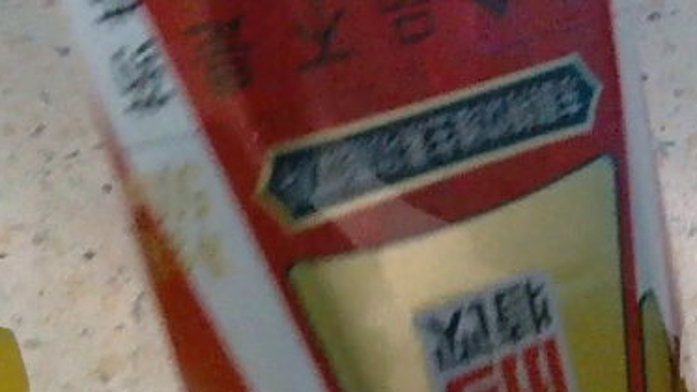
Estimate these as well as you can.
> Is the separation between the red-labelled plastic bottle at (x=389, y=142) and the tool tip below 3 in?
yes
